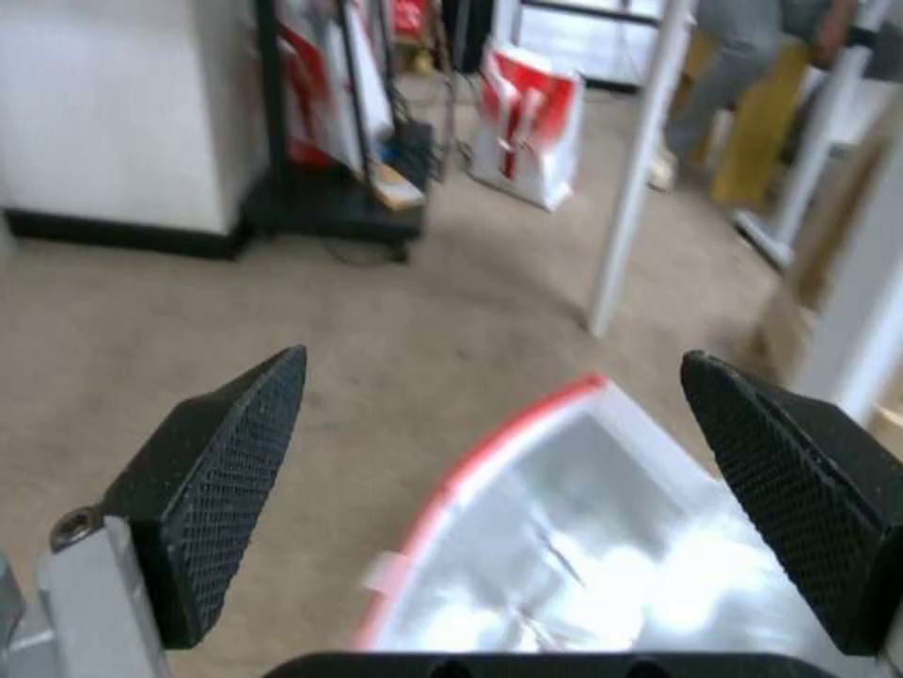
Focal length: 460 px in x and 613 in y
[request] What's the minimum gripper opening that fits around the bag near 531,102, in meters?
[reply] 0.30 metres
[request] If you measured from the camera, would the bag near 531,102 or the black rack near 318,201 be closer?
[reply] the black rack
